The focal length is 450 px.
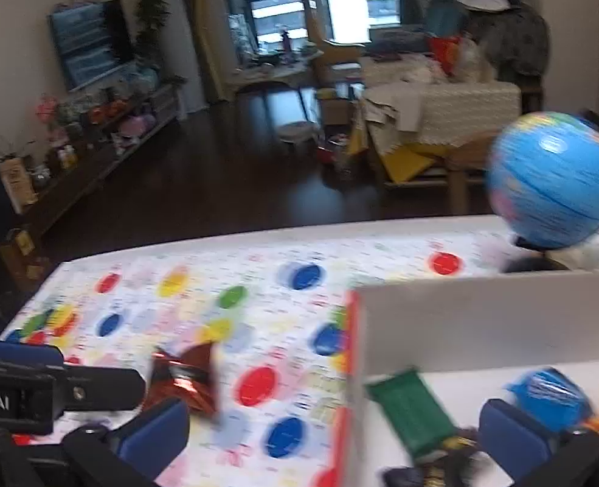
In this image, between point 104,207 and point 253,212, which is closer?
point 253,212

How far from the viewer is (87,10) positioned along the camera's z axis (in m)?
3.355

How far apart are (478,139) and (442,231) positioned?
0.331 m

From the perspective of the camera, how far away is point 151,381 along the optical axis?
1.392ft

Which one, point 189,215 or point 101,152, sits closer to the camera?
point 189,215

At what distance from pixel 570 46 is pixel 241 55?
12.493ft

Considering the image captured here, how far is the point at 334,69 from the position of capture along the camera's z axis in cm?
462.7

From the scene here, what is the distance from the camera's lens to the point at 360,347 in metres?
0.356

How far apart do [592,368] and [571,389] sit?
0.083 meters

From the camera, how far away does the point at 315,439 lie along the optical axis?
1.224 feet

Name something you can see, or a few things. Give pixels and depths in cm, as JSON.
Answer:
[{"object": "red-and-white box", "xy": [504, 326], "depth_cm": 36.9}, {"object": "brown-orange wrapped snack", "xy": [182, 378], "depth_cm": 40.7}, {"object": "blue globe", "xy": [553, 180], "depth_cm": 35.7}, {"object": "dark wrapped snack", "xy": [431, 481], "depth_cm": 27.9}, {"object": "blue snack", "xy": [550, 393], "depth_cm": 31.1}, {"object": "green bar", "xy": [407, 411], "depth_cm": 36.6}]

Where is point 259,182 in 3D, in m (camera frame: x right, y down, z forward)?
(-0.245, -0.378, 2.779)

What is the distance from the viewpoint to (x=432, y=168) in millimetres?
2130

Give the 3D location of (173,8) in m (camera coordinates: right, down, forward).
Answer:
(-1.364, -2.513, 4.245)

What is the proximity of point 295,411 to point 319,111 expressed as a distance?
10.027ft

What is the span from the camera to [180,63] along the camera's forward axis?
4489 millimetres

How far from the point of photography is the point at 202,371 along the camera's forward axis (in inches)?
16.50
